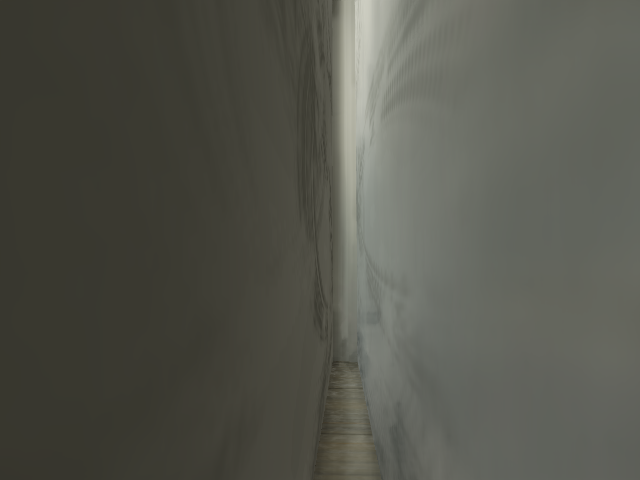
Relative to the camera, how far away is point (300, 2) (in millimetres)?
743

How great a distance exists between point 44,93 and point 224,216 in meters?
0.16

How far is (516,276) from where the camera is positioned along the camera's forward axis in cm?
21.6

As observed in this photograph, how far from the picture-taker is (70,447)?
11.4cm

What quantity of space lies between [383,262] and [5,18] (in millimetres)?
872

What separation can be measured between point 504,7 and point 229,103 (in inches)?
6.60

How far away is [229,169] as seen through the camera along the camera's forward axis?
0.904ft

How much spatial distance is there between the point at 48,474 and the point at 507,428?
211 mm

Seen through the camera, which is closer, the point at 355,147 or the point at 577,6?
the point at 577,6

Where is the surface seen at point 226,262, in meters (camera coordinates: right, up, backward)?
(-0.058, -0.014, -0.268)

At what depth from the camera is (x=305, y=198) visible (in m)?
0.83

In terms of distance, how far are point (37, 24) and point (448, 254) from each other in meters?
0.31

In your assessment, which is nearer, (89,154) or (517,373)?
(89,154)

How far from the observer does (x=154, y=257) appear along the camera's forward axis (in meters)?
0.17

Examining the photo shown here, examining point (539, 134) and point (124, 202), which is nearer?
point (124, 202)

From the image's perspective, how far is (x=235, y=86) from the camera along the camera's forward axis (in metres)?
0.29

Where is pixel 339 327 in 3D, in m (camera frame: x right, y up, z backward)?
(0.126, -0.566, -2.778)

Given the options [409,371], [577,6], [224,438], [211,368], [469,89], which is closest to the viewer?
[577,6]

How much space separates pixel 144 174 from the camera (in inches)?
6.21

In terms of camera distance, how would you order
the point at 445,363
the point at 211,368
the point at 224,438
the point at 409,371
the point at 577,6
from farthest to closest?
the point at 409,371, the point at 445,363, the point at 224,438, the point at 211,368, the point at 577,6

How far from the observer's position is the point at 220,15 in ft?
0.84

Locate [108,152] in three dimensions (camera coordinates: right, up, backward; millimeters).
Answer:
(-66, 27, -133)

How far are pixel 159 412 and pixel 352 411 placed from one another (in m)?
1.53
